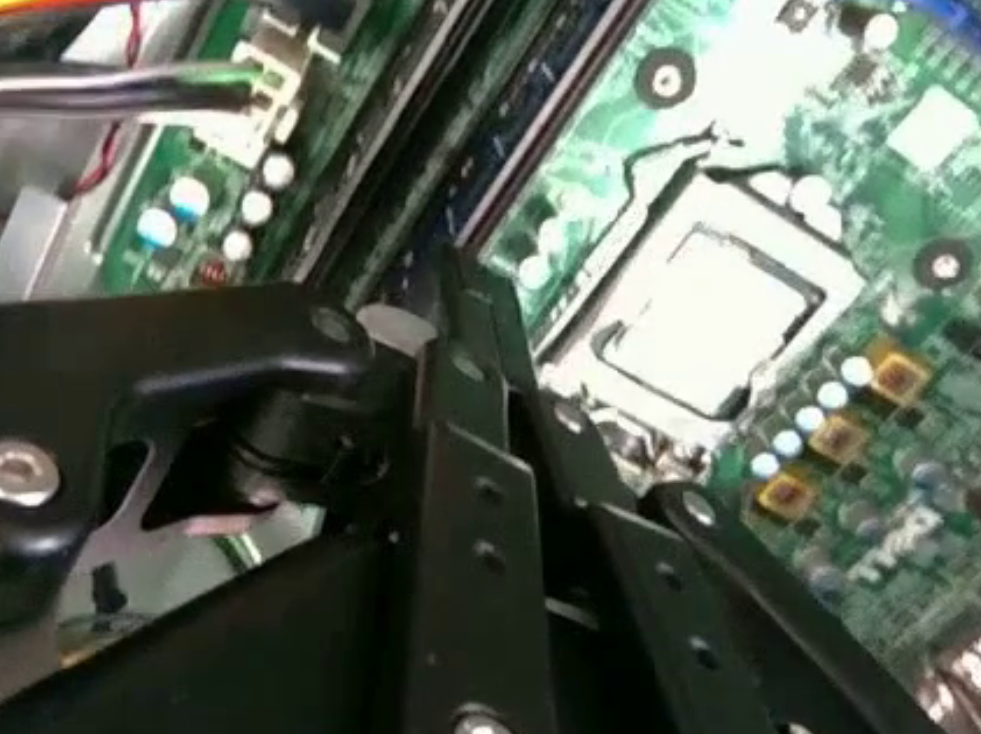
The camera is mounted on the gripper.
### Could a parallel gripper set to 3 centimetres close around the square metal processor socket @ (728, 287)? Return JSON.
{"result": false}

